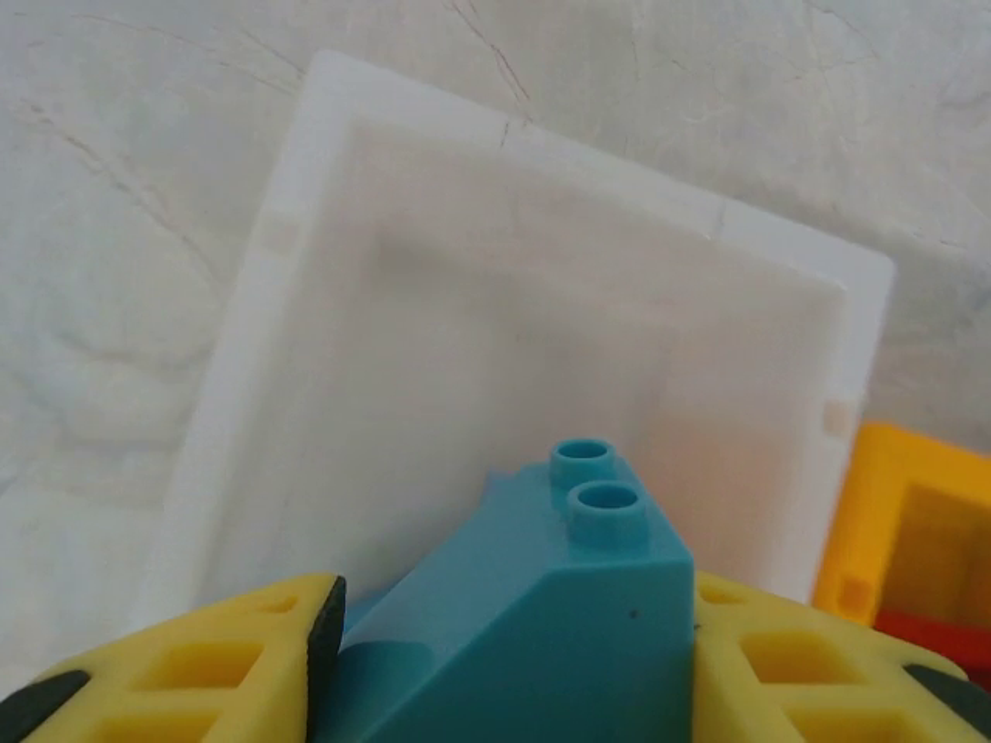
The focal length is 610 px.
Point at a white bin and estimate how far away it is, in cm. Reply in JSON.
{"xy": [473, 290], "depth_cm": 18.5}
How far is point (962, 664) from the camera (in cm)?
16.7
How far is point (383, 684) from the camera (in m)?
0.08
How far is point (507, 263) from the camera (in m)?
0.18
